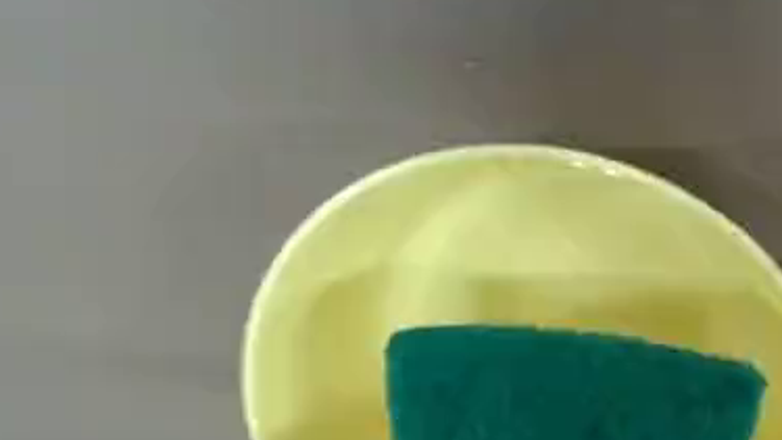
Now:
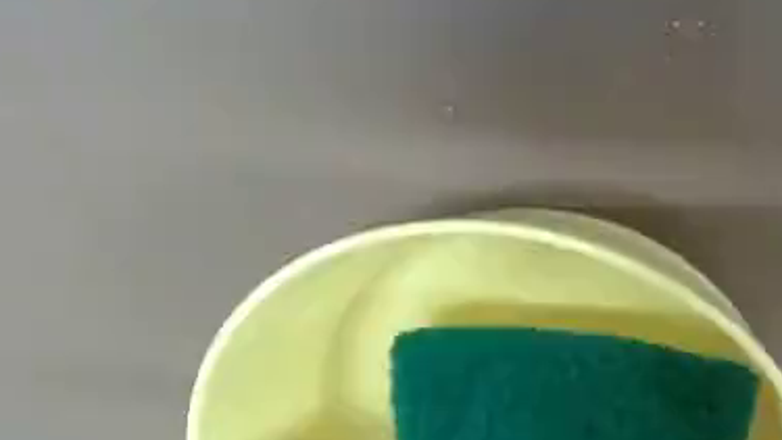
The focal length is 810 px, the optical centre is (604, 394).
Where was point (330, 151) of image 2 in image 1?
[368, 112]
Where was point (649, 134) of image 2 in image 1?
[660, 87]
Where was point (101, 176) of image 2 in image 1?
[153, 143]
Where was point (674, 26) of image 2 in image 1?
out of view
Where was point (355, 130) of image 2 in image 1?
[391, 92]
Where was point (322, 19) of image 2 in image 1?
out of view
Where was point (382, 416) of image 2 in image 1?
hidden
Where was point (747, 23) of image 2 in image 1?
out of view
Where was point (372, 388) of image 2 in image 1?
hidden
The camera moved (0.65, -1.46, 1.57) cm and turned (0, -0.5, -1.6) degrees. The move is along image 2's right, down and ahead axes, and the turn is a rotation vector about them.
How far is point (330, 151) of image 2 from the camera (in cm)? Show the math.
Same point in image 1: (368, 112)
Lens distortion: small
Corrected for the turn = (368, 112) rotated by (0, 0.5, 1.6) degrees = (384, 106)
Disparity in x = 384 - 330 = 54 px
Pixels from centre = 384 - 604 = -220 px
Depth = (focal length * move right - pixels from centre * move ahead) / disparity = (810 * 0.65 - (-220) * 1.57) / 54 = (526.5 - (-345.4)) / 54 = 871.9 / 54 = 16.1 cm
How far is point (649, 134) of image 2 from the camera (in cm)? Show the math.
Same point in image 1: (660, 87)
Lens distortion: small
Corrected for the turn = (660, 87) rotated by (0, 0.5, 1.6) degrees = (676, 89)
Disparity in y = 89 - 134 = -45 px
Pixels from centre = 89 - 394 = -305 px
Depth = (focal length * move down - pixels from centre * move ahead) / disparity = (810 * (-1.46) - (-305) * 1.57) / (-45) = (-1182.6 - (-478.85)) / (-45) = -703.75 / (-45) = 15.6 cm
